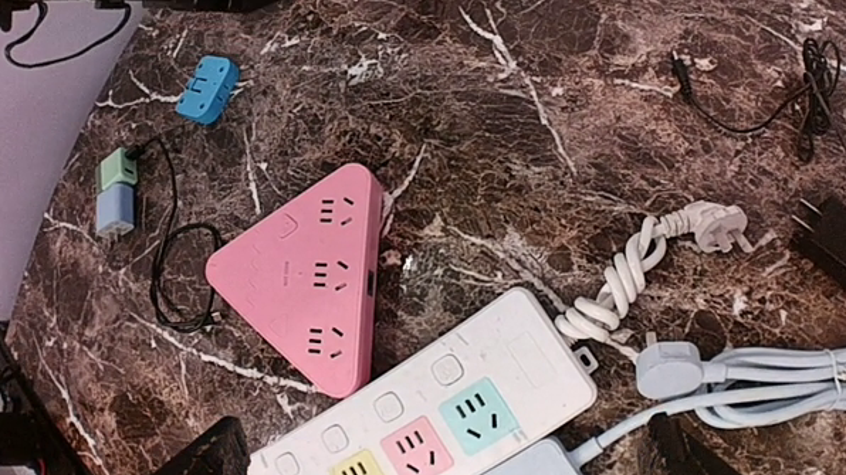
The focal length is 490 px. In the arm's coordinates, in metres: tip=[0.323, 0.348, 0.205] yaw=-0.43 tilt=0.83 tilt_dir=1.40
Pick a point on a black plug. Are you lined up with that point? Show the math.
Black plug: pixel (838, 240)
Going straight down, the gripper lands at: (527, 402)
Gap right in the image ≈ 0.191 m
Gap up in the image ≈ 0.069 m
Image right, in the arm's axes = (cos(yaw), sin(yaw)) = (cos(-0.43), sin(-0.43)) = (0.909, -0.417)
Image up, in the arm's axes = (-sin(yaw), cos(yaw)) = (0.417, 0.909)
Move = gap right * image right + gap up * image up = 0.191 * (0.909, -0.417) + 0.069 * (0.417, 0.909) = (0.202, -0.017) m
New position = tip + move = (0.323, 0.348) + (0.202, -0.017) = (0.525, 0.331) m
Length of the move = sqrt(0.202^2 + (-0.017)^2) = 0.203 m
Lined up (within 0.02 m)? 0.203 >= 0.02, so no
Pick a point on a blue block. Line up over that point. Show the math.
Blue block: pixel (209, 88)
Going straight down, the gripper lands at: (527, 402)
Gap right in the image ≈ -0.277 m
Gap up in the image ≈ 0.261 m
Image right, in the arm's axes = (cos(yaw), sin(yaw)) = (cos(-0.43), sin(-0.43)) = (0.909, -0.417)
Image up, in the arm's axes = (-sin(yaw), cos(yaw)) = (0.417, 0.909)
Move = gap right * image right + gap up * image up = -0.277 * (0.909, -0.417) + 0.261 * (0.417, 0.909) = (-0.143, 0.353) m
New position = tip + move = (0.323, 0.348) + (-0.143, 0.353) = (0.180, 0.701) m
Length of the move = sqrt((-0.143)^2 + 0.353^2) = 0.381 m
Lined up before the move (within 0.02 m)? 0.381 >= 0.02, so no
